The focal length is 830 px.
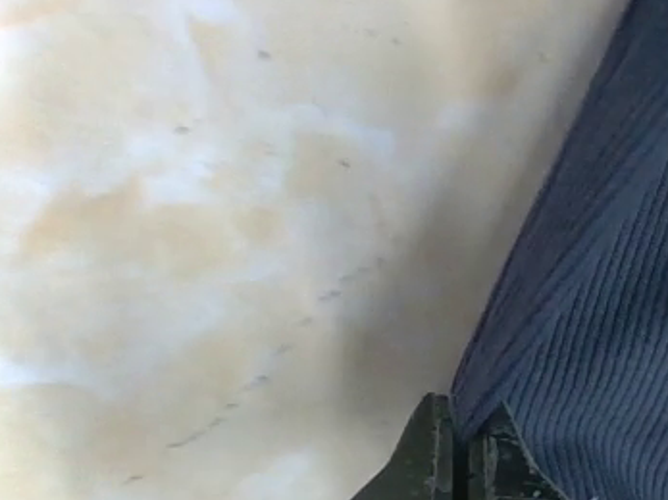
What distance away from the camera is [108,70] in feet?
0.468

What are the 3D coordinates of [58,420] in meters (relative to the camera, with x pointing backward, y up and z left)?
(-0.145, -0.029, 0.045)

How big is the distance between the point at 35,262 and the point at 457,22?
8.2 centimetres

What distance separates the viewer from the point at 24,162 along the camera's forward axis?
0.466 feet

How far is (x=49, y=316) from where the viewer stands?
0.144 metres

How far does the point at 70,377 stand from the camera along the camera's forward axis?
14.5 cm

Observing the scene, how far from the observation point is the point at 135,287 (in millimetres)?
145

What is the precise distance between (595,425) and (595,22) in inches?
3.00

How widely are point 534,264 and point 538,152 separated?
2.3 centimetres

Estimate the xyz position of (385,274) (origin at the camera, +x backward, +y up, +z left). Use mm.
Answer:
(-150, -4, -10)

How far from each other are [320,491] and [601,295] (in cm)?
6.4

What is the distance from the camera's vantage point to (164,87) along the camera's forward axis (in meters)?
0.144

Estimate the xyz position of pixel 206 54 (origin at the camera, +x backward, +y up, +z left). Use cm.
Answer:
(-14.4, 3.2, 2.0)

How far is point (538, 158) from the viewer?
0.152 metres

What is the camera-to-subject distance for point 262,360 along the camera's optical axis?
0.149 metres

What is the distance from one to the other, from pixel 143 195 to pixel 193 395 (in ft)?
0.114

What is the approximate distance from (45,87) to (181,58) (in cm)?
2.2

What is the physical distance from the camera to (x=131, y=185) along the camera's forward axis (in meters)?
0.144
